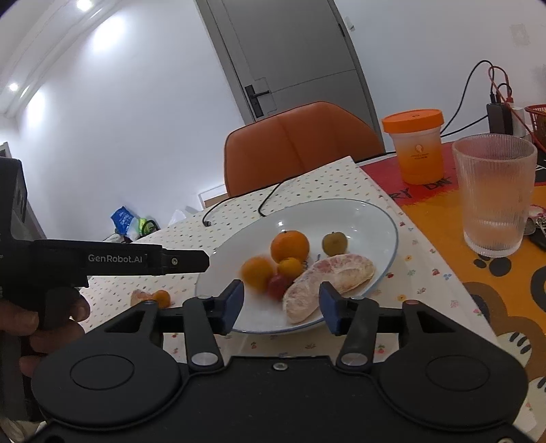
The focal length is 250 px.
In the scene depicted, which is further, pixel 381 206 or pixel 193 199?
pixel 193 199

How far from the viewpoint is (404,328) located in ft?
0.238

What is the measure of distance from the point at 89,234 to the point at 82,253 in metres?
2.590

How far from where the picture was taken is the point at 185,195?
6.114ft

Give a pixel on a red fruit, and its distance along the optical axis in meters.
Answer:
(278,286), 0.238 meters

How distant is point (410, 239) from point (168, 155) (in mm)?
1848

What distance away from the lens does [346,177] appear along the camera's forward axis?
0.482 m

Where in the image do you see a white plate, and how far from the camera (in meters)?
(382,225), 0.236 meters

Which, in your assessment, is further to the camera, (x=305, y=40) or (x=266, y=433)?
(x=305, y=40)

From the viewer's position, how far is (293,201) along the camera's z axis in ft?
1.490

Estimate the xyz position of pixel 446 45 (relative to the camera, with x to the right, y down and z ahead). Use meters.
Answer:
(0.571, -0.618, 0.566)

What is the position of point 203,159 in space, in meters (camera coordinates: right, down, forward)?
(-0.559, -0.473, 1.750)

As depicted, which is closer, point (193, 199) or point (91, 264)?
point (91, 264)

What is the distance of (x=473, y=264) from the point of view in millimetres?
185

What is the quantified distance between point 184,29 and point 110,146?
1074mm

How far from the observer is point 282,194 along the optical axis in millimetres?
520

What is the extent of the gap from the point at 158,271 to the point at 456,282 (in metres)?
0.226

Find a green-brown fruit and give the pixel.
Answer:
(335, 243)

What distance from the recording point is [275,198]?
1.677 feet

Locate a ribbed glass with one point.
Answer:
(495,194)

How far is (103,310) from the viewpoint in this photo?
34.6cm

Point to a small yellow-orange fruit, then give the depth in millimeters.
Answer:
(290, 266), 246 millimeters

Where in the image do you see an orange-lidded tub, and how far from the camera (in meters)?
[418, 147], 0.324 meters
